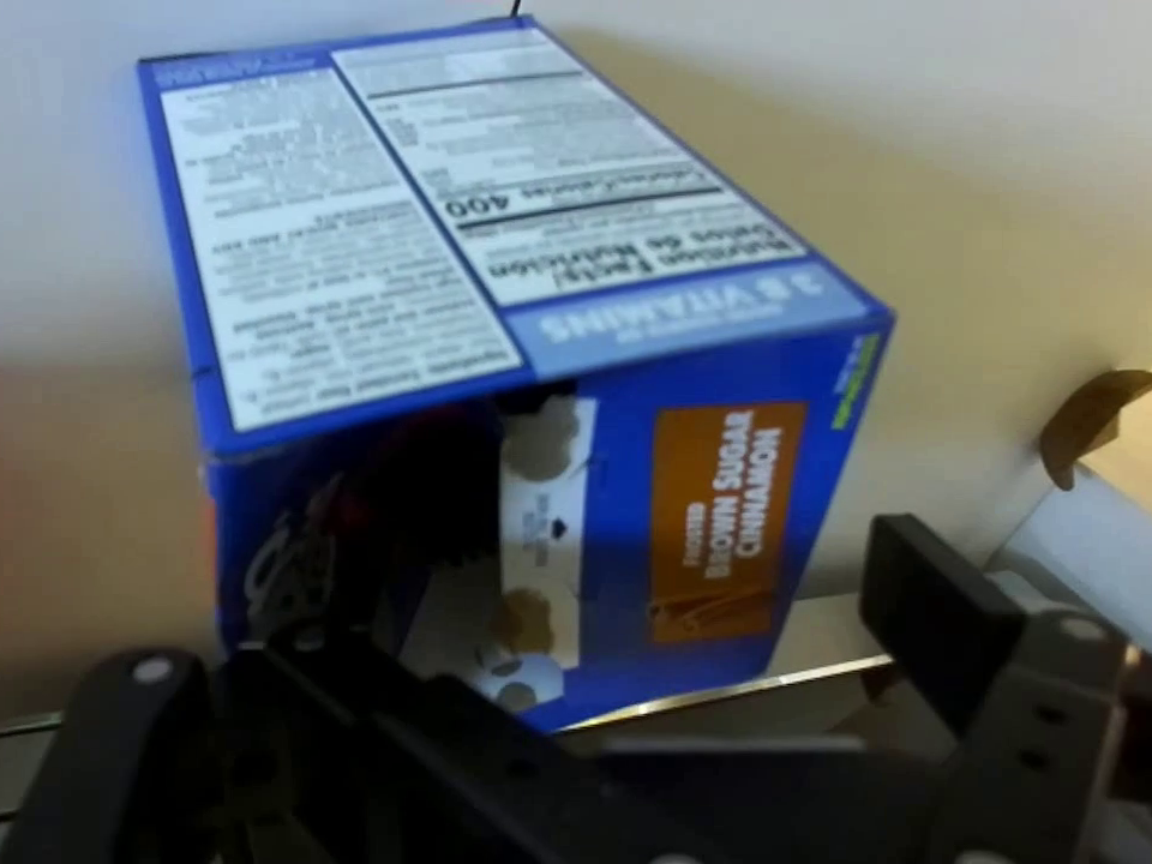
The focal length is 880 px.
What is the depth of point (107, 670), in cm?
10.8
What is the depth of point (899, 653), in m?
0.148
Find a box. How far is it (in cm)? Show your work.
Location: (537, 352)
Edges: (199, 415), (892, 316)
Span in the image = sqrt((892 - 199)**2 + (415 - 316)**2) = 700 px
Physical span ~ 8.9 cm
Distance from the camera = focal length * physical span / span in the image = 880 * 8.9 / 700 = 11.2 cm
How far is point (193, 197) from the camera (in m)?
0.146
